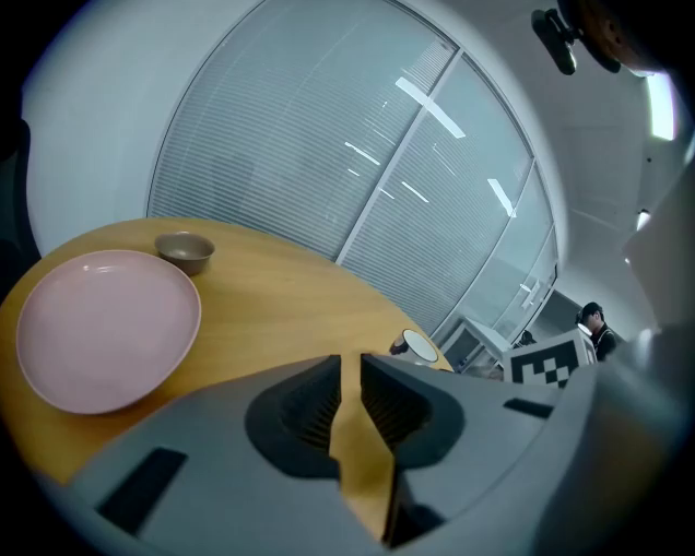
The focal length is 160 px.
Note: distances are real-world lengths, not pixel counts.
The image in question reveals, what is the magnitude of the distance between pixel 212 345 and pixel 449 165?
3.744ft

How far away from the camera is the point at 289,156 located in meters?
0.572

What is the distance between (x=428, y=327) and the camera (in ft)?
3.936

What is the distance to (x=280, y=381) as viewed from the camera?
0.066 m

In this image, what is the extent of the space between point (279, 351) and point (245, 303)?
0.360ft

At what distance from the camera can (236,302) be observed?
0.819 feet

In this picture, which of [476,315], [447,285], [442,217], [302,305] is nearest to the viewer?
[302,305]

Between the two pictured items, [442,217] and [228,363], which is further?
[442,217]

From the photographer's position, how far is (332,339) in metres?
0.298

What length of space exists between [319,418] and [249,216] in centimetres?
78.7

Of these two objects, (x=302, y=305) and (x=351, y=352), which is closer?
(x=351, y=352)

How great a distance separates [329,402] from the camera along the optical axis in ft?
0.281

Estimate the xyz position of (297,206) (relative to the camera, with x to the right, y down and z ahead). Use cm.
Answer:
(-22.0, -31.4, 67.4)

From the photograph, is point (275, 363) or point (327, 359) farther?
point (275, 363)

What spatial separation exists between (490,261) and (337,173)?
1.281 meters

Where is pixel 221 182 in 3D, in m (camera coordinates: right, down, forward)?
(-0.546, -0.410, 0.546)

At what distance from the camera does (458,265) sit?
100.2 centimetres

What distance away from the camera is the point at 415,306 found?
1061 mm

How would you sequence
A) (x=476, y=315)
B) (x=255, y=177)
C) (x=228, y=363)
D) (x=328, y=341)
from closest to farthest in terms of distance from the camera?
(x=228, y=363) → (x=328, y=341) → (x=255, y=177) → (x=476, y=315)

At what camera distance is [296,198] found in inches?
25.86

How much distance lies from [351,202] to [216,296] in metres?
0.657

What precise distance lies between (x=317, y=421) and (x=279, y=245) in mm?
589

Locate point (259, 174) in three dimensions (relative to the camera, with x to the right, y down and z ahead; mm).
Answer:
(-372, -438, 575)
